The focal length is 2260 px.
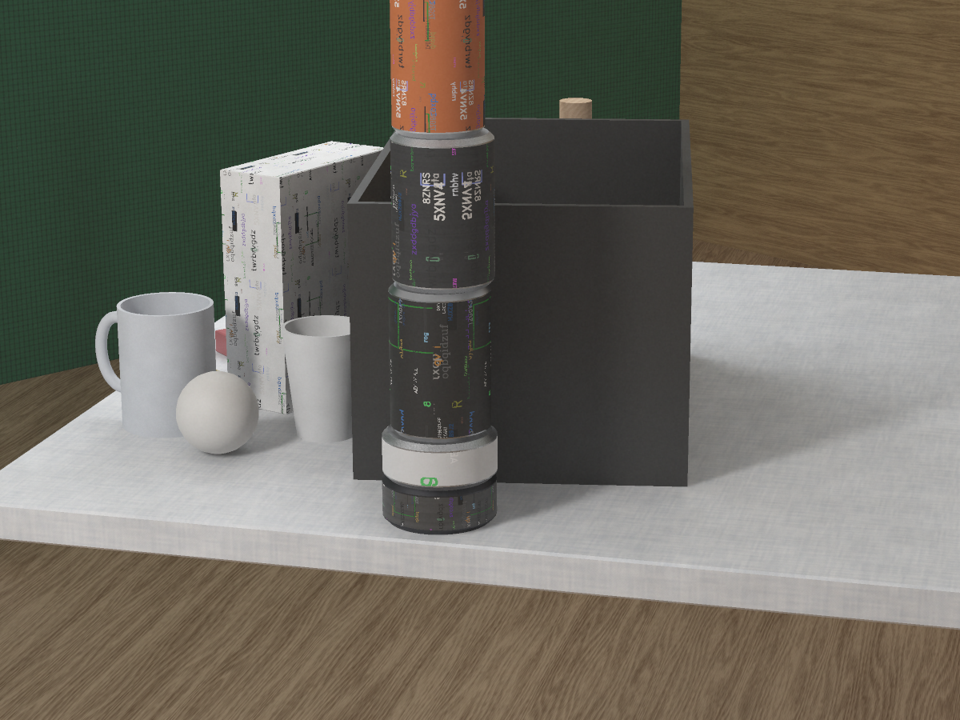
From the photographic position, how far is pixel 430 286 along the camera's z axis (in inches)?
62.78

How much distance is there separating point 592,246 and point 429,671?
1754mm

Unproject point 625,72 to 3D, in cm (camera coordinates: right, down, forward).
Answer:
(37.8, -74.8, 588.5)

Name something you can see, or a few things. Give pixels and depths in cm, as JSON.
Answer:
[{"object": "cup", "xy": [320, 376], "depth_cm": 183.3}, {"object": "mug", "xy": [157, 356], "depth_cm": 185.1}]

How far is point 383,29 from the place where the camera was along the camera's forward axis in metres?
5.313

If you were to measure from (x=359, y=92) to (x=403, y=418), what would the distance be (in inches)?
147.27

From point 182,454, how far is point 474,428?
0.309 m

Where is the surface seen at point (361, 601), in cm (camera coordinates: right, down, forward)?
(-19.0, 38.7, 362.6)

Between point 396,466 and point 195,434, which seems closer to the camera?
point 396,466

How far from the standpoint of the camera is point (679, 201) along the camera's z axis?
206.3cm

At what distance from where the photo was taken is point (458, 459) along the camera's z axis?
5.331 feet

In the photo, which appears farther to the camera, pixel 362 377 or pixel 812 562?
pixel 362 377

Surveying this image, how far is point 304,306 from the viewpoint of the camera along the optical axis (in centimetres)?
192.8

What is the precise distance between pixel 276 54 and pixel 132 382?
10.937 feet

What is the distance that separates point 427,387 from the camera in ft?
5.293

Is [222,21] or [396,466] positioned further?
[222,21]

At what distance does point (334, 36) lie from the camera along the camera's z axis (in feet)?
17.122

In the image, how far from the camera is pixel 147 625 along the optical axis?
353.4 cm
